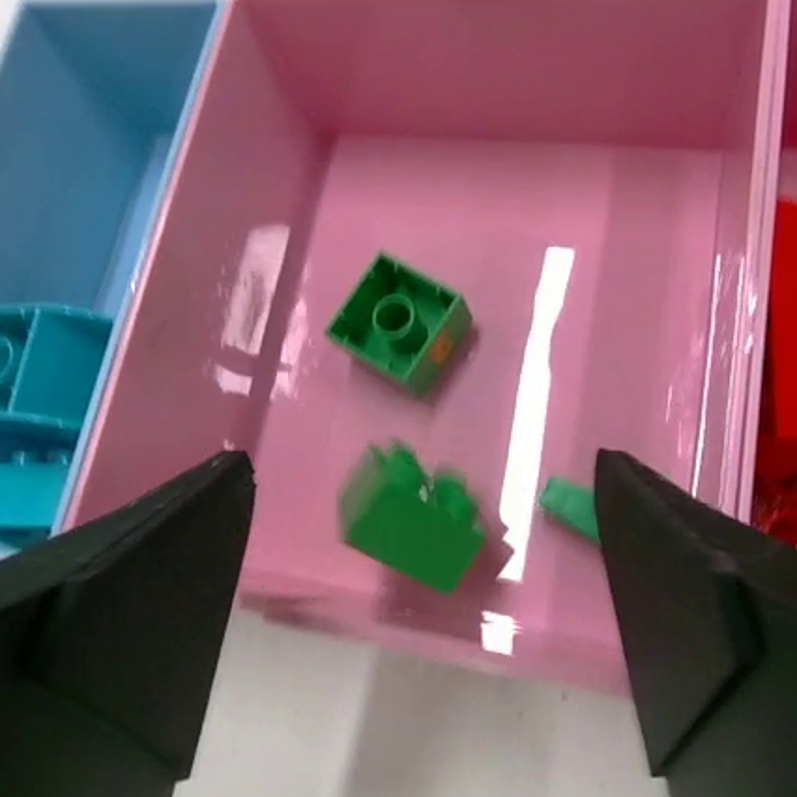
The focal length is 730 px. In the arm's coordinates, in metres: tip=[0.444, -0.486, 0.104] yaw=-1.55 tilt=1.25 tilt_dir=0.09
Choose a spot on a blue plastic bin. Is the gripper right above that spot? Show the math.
Blue plastic bin: pixel (49, 212)
Going straight down, the gripper lands at: (458, 503)
Error right in the image ≈ -0.148 m
Error up in the image ≈ 0.111 m
Image right, in the arm's axes = (cos(yaw), sin(yaw)) = (cos(-1.55), sin(-1.55)) = (0.021, -1.000)
Image up, in the arm's axes = (-sin(yaw), cos(yaw)) = (1.000, 0.021)
Move = error right * image right + error up * image up = -0.148 * (0.021, -1.000) + 0.111 * (1.000, 0.021) = (0.108, 0.150) m
Target = tip + move = (0.444, -0.486) + (0.108, 0.150) = (0.552, -0.336) m
Distance to move = sqrt(0.108^2 + 0.150^2) = 0.185 m
Lined up (within 0.02 m)? 0.185 >= 0.02, so no
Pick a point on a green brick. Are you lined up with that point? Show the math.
Green brick: pixel (401, 320)
Going straight down, the gripper lands at: (458, 503)
Error right in the image ≈ -0.022 m
Error up in the image ≈ 0.062 m
Image right, in the arm's axes = (cos(yaw), sin(yaw)) = (cos(-1.55), sin(-1.55)) = (0.021, -1.000)
Image up, in the arm's axes = (-sin(yaw), cos(yaw)) = (1.000, 0.021)
Move = error right * image right + error up * image up = -0.022 * (0.021, -1.000) + 0.062 * (1.000, 0.021) = (0.062, 0.023) m
Target = tip + move = (0.444, -0.486) + (0.062, 0.023) = (0.506, -0.463) m
Distance to move = sqrt(0.062^2 + 0.023^2) = 0.066 m
Lined up (within 0.02 m)? 0.066 >= 0.02, so no
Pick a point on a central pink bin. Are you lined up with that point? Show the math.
Central pink bin: pixel (556, 146)
Going straight down, the gripper lands at: (458, 503)
Error right in the image ≈ 0.030 m
Error up in the image ≈ 0.127 m
Image right, in the arm's axes = (cos(yaw), sin(yaw)) = (cos(-1.55), sin(-1.55)) = (0.021, -1.000)
Image up, in the arm's axes = (-sin(yaw), cos(yaw)) = (1.000, 0.021)
Move = error right * image right + error up * image up = 0.030 * (0.021, -1.000) + 0.127 * (1.000, 0.021) = (0.128, -0.027) m
Target = tip + move = (0.444, -0.486) + (0.128, -0.027) = (0.572, -0.513) m
Distance to move = sqrt(0.128^2 + (-0.027)^2) = 0.131 m
Lined up (within 0.02 m)? 0.131 >= 0.02, so no
